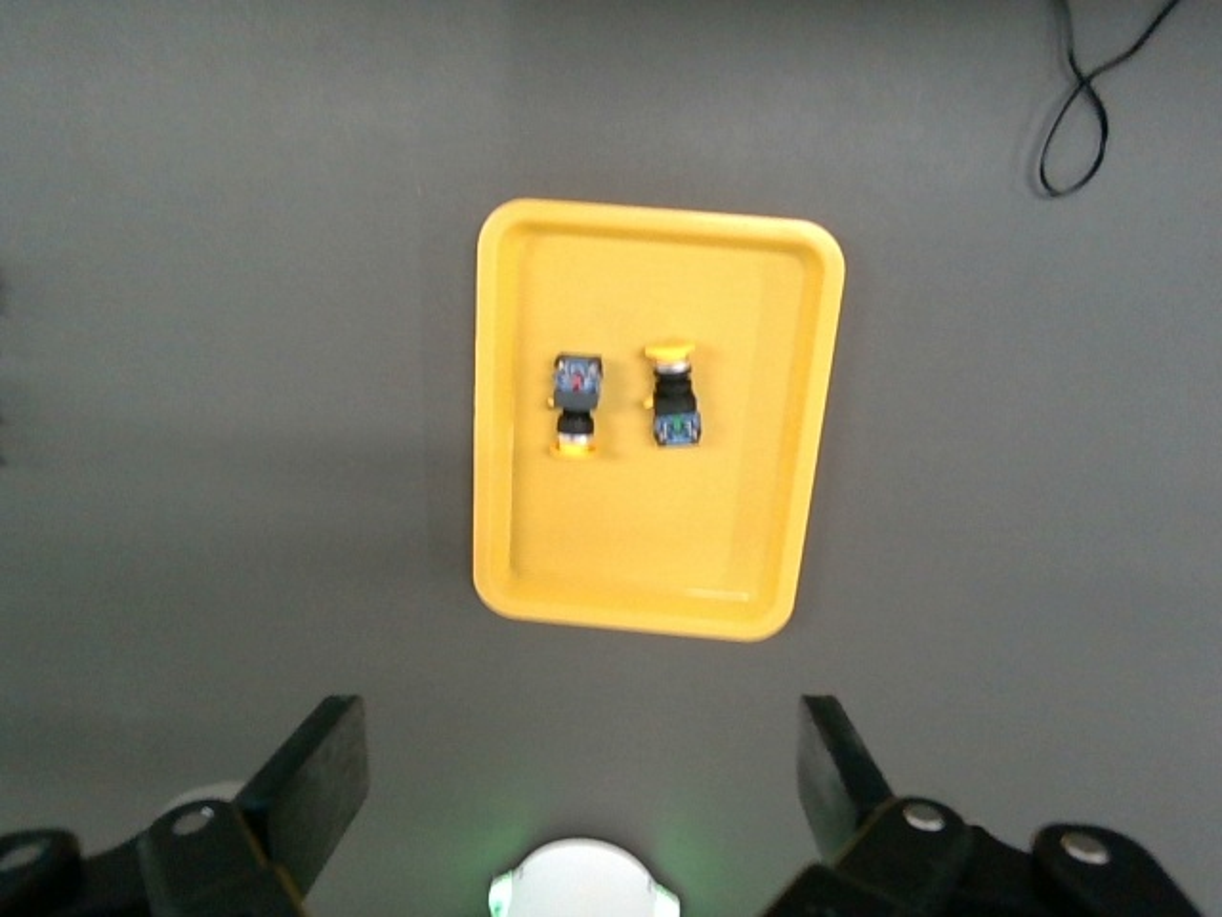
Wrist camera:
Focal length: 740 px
The physical width of the yellow tray near (x=638, y=535) comes out to 26 cm.
